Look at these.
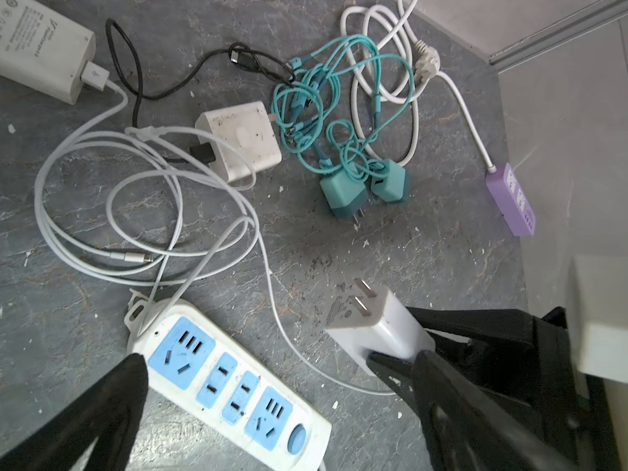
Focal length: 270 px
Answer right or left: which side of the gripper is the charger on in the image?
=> left
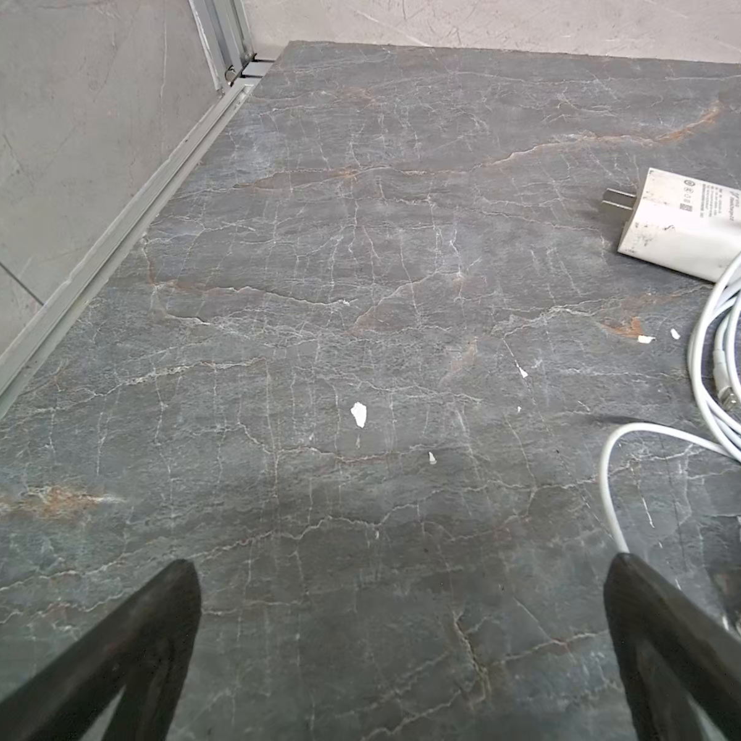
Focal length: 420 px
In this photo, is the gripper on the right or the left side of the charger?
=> left
